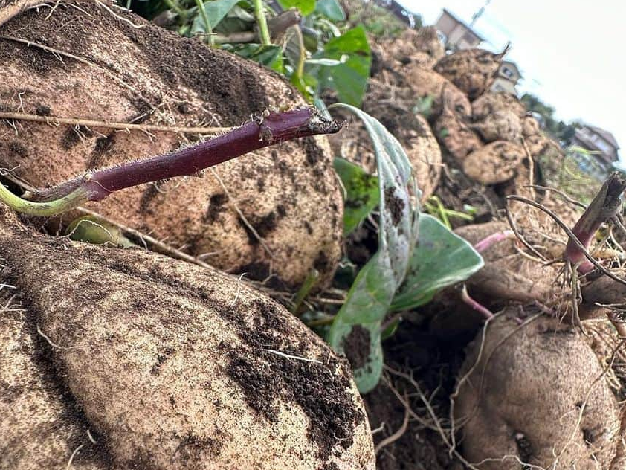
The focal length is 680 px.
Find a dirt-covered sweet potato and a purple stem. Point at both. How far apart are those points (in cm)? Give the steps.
Dirt-covered sweet potato: pixel (162, 462), depth: about 18.2 cm
Purple stem: pixel (195, 155), depth: about 20.8 cm
Offset across the image: about 8.9 cm
Depth offset = 20.8 - 18.2 = 2.6 cm
Total distance = sqrt(offset across the image^2 + depth offset^2) = sqrt(8.9^2 + 2.6^2) = 9.3 cm
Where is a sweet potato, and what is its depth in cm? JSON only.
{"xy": [142, 90], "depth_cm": 26.0}
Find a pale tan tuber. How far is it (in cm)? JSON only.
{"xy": [535, 416], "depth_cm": 30.7}
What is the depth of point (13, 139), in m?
0.241
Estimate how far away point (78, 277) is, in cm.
20.7
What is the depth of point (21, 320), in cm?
20.2
